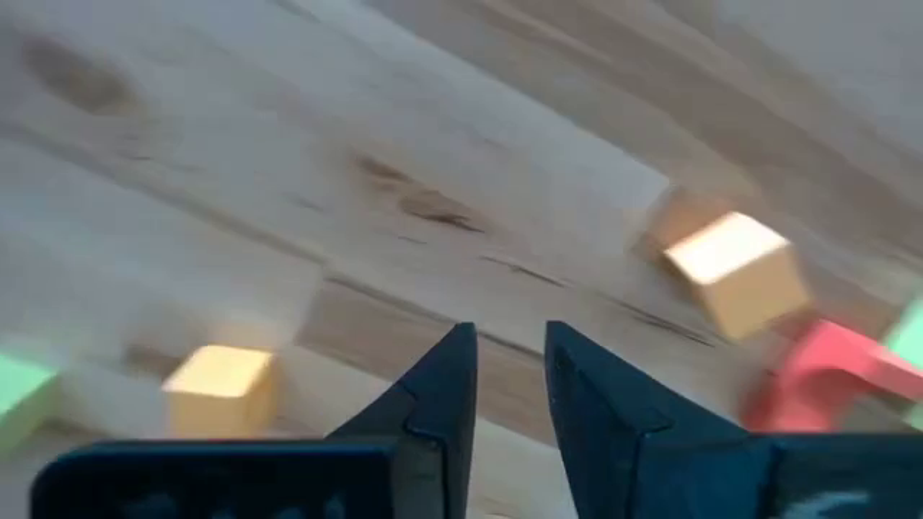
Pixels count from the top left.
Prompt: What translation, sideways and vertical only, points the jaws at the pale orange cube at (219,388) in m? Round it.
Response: left 0.11 m, down 0.06 m

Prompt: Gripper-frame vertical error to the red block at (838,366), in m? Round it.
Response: down 0.05 m

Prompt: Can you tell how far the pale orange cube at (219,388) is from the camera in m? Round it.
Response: 0.18 m

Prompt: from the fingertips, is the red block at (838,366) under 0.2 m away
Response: yes

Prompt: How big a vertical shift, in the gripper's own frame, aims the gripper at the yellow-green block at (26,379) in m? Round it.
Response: down 0.06 m

